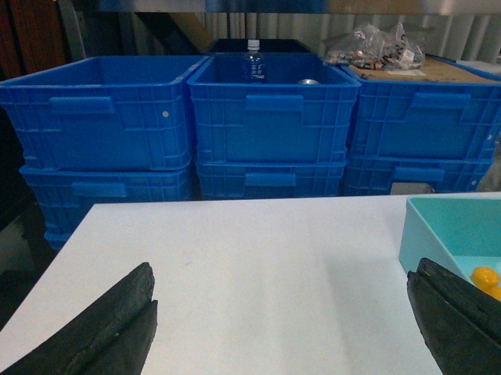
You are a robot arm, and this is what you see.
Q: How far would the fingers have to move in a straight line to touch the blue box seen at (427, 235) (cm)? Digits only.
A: 33.5
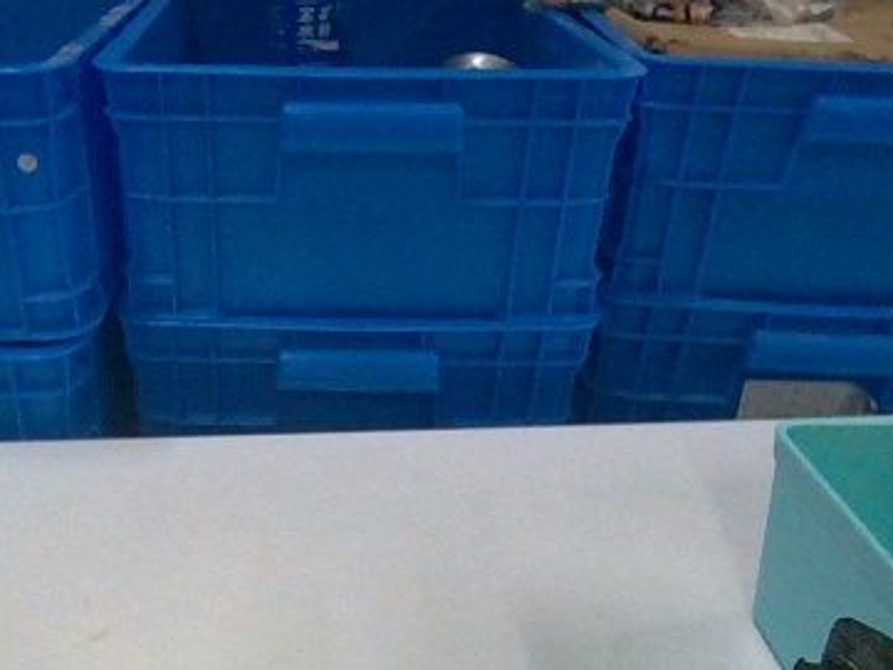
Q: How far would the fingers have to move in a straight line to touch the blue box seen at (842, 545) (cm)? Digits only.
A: 34.0
